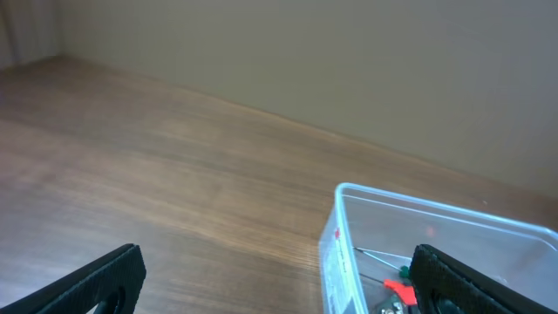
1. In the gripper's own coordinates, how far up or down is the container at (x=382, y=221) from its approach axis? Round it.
16 centimeters down
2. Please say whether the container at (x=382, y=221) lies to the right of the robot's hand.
Yes
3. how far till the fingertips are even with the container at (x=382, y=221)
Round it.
Roughly 21 centimeters
